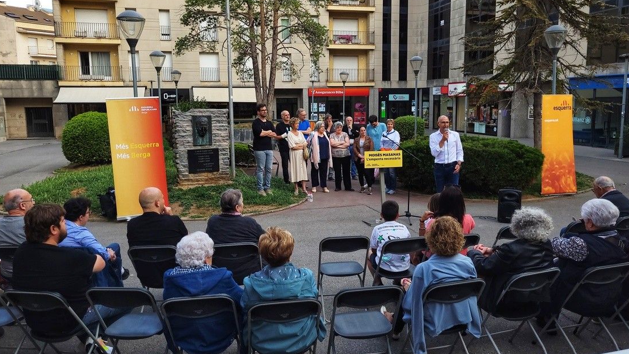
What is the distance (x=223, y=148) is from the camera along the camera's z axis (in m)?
11.9

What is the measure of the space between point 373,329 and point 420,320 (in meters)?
0.38

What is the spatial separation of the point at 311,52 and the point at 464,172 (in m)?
8.89

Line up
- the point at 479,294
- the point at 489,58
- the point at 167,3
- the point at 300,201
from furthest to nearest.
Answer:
the point at 167,3
the point at 489,58
the point at 300,201
the point at 479,294

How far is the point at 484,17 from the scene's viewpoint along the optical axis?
33996mm

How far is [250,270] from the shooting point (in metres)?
5.00

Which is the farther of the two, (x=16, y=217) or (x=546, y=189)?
(x=546, y=189)

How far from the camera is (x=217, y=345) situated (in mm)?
3697

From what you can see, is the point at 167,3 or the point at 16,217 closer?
the point at 16,217

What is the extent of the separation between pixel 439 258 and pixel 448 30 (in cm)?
3709

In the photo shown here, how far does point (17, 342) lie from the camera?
471 cm

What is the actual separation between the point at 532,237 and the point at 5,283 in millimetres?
5155

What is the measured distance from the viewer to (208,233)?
517 centimetres

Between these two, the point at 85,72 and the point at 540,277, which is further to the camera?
the point at 85,72

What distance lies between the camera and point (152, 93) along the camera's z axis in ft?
116

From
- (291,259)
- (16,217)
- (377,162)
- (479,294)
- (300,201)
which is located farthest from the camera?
(300,201)

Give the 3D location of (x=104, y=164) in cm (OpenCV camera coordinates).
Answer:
(-732, -42, 1697)

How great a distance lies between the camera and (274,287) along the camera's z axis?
357 centimetres

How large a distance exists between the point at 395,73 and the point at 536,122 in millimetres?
26543

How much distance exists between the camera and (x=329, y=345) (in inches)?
150

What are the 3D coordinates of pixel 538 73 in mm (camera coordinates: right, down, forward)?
(6735, -3109, 14288)

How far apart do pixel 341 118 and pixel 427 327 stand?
124 ft

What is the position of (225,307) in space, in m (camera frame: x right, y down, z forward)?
(-0.65, 0.96, 3.56)
